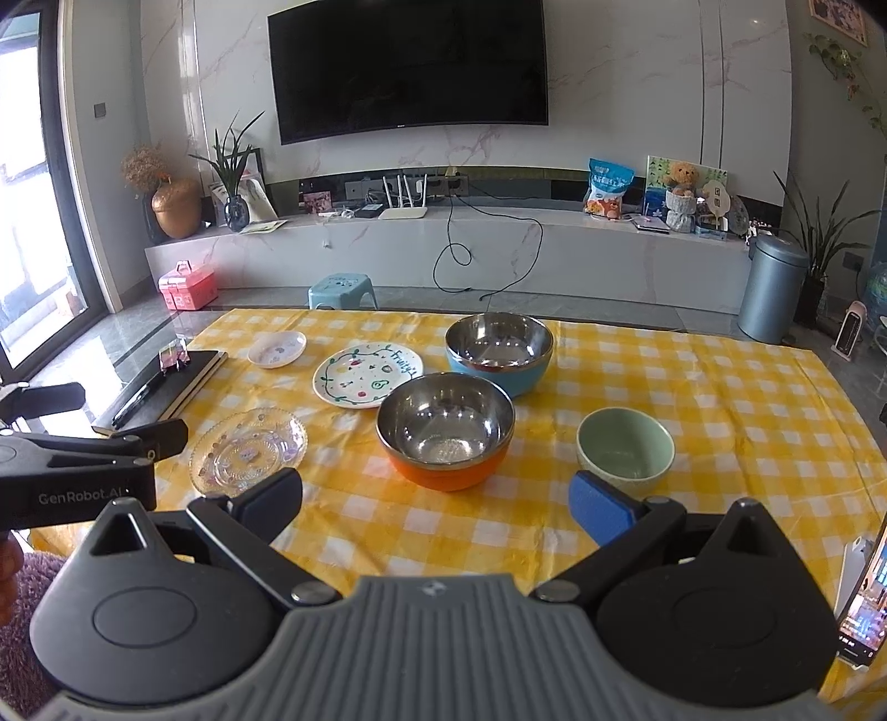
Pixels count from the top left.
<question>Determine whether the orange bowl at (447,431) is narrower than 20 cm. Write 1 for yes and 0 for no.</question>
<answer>1</answer>
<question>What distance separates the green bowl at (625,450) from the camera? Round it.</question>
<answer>39 cm</answer>
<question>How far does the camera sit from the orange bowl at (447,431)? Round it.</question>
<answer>41 cm</answer>
